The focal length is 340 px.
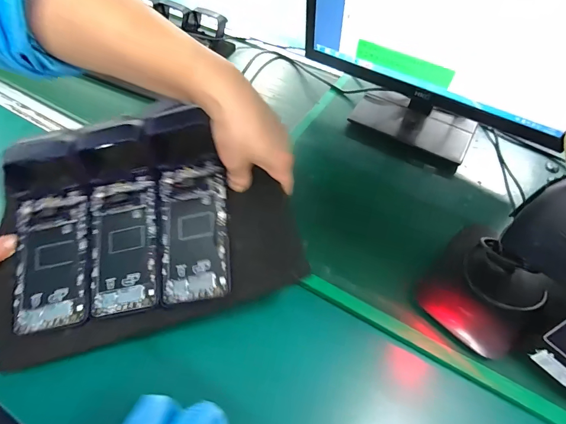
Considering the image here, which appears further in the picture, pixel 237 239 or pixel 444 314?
pixel 444 314

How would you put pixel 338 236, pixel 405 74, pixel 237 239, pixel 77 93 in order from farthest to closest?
pixel 77 93
pixel 405 74
pixel 338 236
pixel 237 239

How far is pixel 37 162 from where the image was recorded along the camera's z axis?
0.427 metres

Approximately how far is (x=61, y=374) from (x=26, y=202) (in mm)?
207

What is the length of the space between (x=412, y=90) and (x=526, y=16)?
174 millimetres

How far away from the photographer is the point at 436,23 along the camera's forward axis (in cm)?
50.0

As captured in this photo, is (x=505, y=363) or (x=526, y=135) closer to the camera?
(x=505, y=363)

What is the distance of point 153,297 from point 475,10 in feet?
1.826

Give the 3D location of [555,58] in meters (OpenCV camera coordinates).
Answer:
(0.355, -0.201, 0.439)

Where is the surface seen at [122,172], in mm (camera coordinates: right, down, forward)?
(-206, -51, 450)

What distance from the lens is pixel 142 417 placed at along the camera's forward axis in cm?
27.1

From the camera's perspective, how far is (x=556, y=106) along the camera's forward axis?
0.473 metres

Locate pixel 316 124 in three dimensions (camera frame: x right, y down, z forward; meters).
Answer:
(0.061, -0.157, 0.617)

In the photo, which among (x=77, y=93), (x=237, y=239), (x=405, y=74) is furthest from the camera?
(x=77, y=93)

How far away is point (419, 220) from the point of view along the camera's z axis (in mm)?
491

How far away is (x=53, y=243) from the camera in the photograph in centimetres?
40.5

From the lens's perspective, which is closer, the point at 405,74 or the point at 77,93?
the point at 405,74

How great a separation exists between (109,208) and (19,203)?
114mm

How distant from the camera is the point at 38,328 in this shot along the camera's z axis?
0.367m

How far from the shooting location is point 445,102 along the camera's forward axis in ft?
1.807

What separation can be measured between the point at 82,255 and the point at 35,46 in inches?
8.47

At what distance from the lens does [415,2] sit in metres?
0.491

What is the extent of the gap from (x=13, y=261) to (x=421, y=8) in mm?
623
